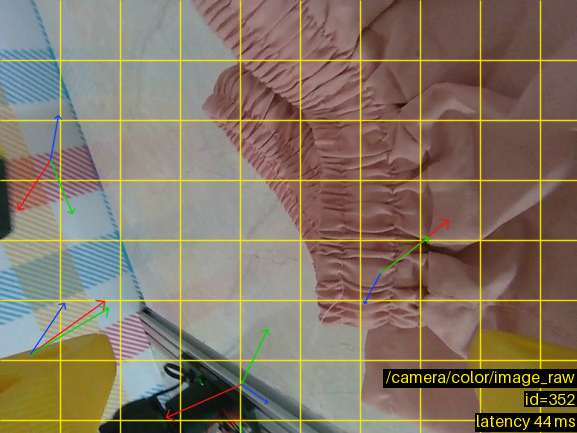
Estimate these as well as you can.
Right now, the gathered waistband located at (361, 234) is 2.0 inches from the gripper tips.
